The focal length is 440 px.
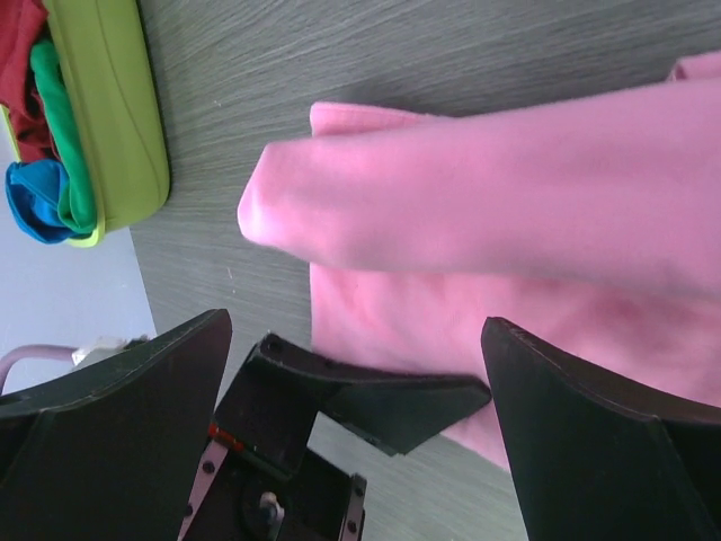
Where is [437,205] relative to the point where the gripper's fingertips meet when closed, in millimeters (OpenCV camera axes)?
(31, -42, 18)

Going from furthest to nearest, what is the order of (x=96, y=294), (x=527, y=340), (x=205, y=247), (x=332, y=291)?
1. (x=96, y=294)
2. (x=205, y=247)
3. (x=332, y=291)
4. (x=527, y=340)

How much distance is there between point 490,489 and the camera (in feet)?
0.821

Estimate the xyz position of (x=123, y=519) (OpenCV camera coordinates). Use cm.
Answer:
(-4.7, 4.9, 8.5)

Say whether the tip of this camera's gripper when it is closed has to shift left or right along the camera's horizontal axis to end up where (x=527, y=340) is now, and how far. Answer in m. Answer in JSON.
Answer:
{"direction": "right", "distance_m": 0.045}

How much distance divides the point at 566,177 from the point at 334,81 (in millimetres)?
152

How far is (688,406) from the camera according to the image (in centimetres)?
7.3

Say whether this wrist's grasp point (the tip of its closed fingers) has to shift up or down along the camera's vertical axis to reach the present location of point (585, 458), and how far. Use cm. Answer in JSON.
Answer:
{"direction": "down", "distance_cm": 1.7}

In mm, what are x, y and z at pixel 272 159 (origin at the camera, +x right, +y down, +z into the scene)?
(-41, -50, 199)

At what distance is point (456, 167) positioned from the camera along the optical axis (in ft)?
0.537

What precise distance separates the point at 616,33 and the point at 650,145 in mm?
48

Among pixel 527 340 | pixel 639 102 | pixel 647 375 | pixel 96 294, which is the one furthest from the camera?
pixel 96 294

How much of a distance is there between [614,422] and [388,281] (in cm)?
14.6

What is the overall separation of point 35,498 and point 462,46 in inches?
7.97

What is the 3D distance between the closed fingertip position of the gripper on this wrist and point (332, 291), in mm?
87

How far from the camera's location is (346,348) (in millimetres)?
241

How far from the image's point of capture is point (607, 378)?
0.292 ft

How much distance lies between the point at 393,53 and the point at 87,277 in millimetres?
551

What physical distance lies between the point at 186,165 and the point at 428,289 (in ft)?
0.965

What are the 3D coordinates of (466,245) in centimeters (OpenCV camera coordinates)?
(3.9, -0.9, 16.7)

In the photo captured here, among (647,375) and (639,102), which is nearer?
(639,102)

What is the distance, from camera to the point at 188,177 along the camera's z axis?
1.325 feet

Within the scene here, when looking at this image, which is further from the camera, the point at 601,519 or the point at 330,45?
the point at 330,45

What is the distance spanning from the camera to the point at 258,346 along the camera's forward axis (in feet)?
0.762

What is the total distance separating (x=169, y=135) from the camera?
0.408 meters

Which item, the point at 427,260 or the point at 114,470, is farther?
the point at 427,260

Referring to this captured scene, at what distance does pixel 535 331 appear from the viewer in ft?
0.576
